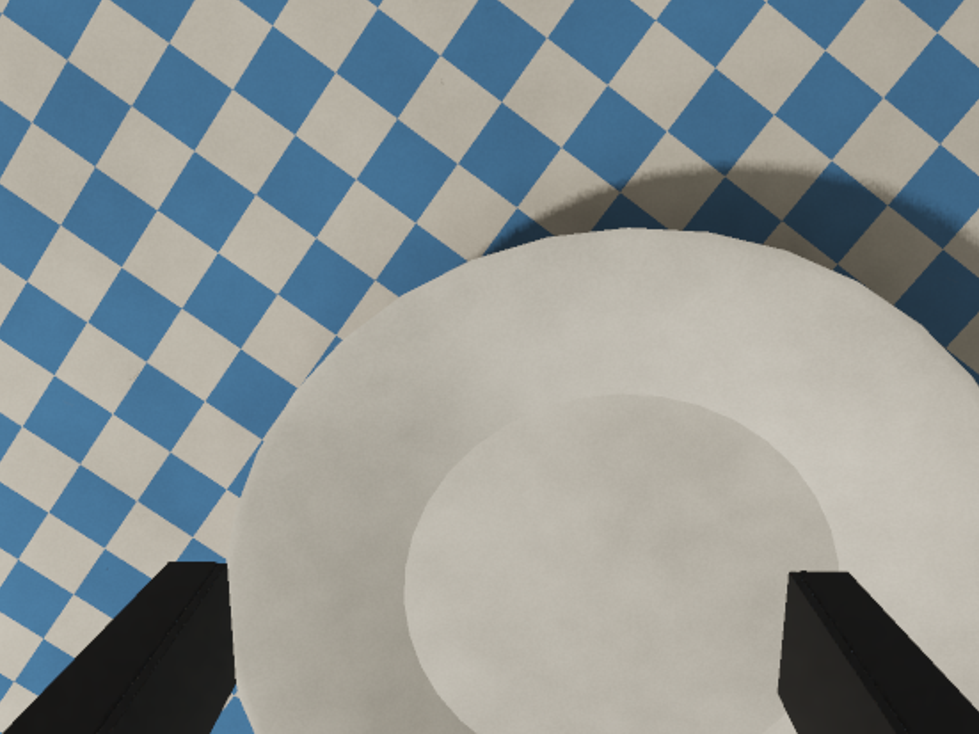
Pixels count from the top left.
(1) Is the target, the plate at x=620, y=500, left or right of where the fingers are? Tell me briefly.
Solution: Should be right.
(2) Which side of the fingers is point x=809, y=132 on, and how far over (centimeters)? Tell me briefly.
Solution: I'd say 7.6 cm right.
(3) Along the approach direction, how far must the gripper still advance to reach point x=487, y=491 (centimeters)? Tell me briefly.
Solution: Roughly 11.8 cm ahead of the tips.
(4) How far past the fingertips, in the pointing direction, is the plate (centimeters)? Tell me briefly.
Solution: 11.7 cm ahead.
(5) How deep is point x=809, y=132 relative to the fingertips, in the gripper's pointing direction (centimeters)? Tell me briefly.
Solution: Estimated 11.9 cm.
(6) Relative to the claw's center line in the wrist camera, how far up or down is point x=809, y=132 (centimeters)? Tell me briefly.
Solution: Offset is 5.9 cm up.
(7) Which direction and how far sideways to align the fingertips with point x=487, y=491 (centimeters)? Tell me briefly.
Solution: 0.6 cm left.
